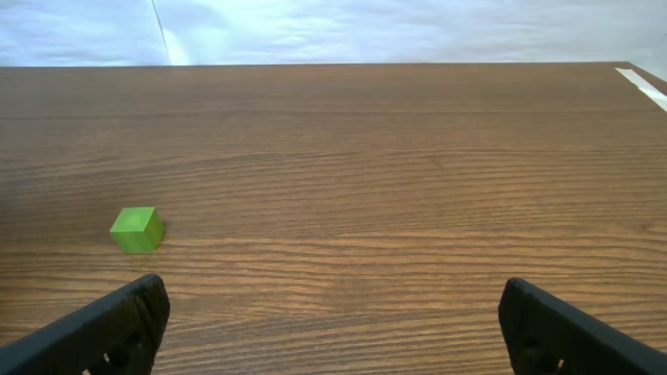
Input: Tell me the sideways offset of the green cube relative to the end effector.
Output: Left 15.5 cm
Input: How far to go forward till I'm level with the green cube?
Output: Approximately 14.4 cm
